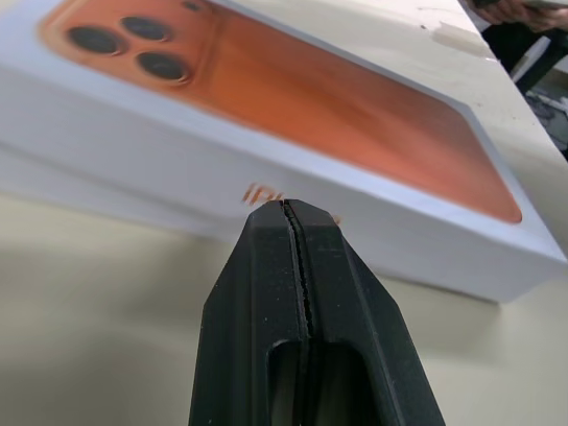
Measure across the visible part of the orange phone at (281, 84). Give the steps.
Real size: about 16.2 cm
Endpoints: (65, 0), (494, 168)
Size in pixels = sqrt((494 - 65)^2 + (168 - 0)^2) = 461 px
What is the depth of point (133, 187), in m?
0.117
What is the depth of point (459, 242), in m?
0.123
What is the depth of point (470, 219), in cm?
12.2
